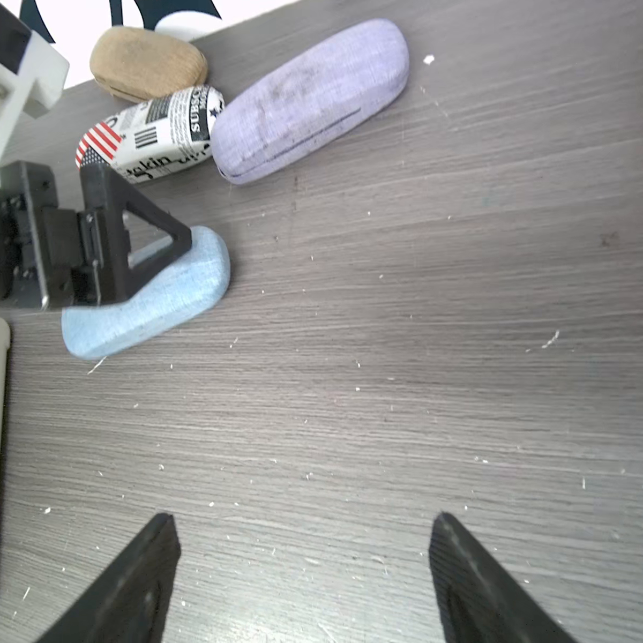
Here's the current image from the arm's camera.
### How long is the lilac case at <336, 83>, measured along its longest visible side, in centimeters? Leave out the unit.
15.7

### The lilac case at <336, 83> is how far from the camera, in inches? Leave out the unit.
9.8

